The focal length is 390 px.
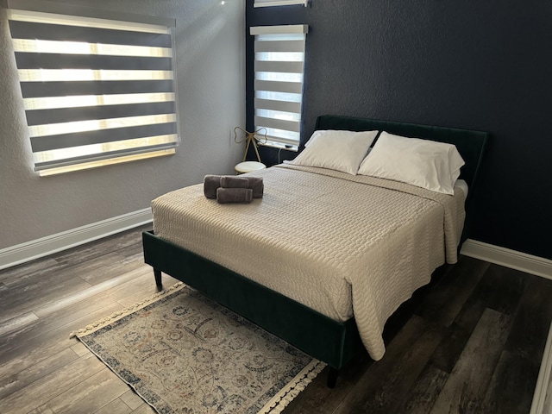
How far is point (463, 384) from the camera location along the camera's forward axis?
1.89 m

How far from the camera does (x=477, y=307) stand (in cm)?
249

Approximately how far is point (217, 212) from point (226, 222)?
0.49 ft

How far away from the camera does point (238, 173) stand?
13.5 ft

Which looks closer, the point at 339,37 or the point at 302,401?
the point at 302,401

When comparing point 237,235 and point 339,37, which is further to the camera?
point 339,37

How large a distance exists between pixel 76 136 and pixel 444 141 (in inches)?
114

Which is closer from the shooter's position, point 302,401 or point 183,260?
point 302,401

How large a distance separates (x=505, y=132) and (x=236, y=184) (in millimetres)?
2024

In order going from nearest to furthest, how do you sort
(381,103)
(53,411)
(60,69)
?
(53,411) < (60,69) < (381,103)

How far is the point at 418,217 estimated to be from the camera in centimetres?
227

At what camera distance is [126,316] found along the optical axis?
7.62 ft

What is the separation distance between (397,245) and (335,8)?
246cm

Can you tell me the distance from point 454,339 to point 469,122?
1698 millimetres

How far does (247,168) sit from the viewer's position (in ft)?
12.8

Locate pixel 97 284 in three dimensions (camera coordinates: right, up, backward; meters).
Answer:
(-1.22, -0.53, -2.66)

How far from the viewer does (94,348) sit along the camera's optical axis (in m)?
2.07

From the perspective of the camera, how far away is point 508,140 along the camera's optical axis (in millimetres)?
2863

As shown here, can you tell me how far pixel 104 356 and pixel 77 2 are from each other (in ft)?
8.10

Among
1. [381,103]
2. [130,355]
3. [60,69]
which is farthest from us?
[381,103]

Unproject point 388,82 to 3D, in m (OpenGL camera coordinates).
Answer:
(0.96, 1.07, -3.34)

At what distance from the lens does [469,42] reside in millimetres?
2875

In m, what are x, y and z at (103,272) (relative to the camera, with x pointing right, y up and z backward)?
(-1.25, -0.48, -2.81)
